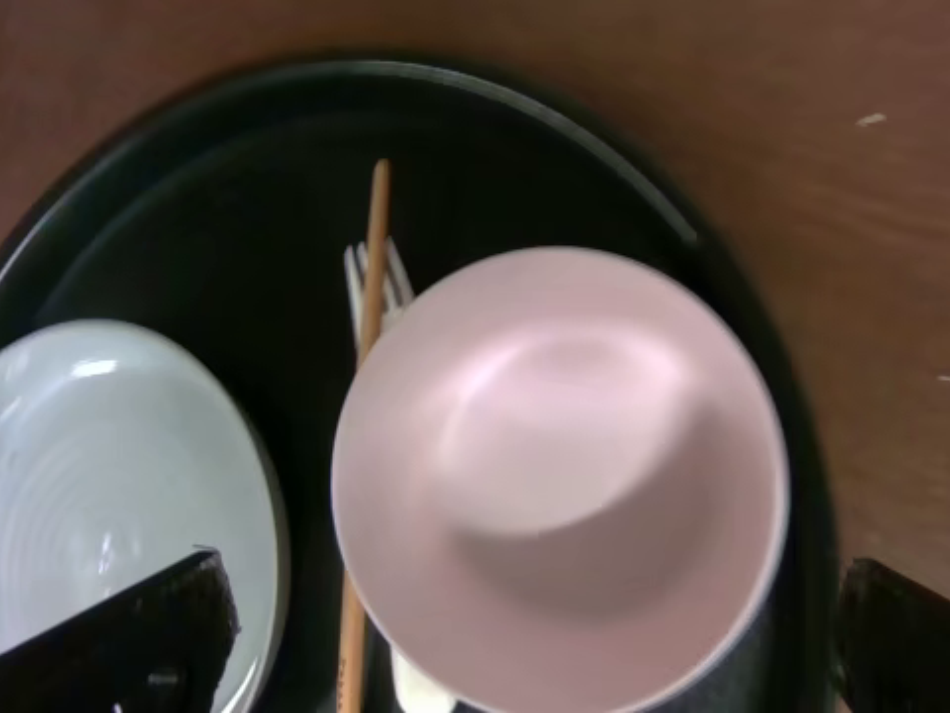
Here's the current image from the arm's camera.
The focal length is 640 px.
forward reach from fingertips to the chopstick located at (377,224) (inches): 5.9
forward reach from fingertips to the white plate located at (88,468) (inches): 5.8
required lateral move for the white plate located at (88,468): left
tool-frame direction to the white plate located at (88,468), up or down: down
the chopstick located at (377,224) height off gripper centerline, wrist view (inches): up 0.8
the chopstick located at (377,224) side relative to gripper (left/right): left
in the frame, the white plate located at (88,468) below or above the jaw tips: above
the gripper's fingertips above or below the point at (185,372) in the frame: below
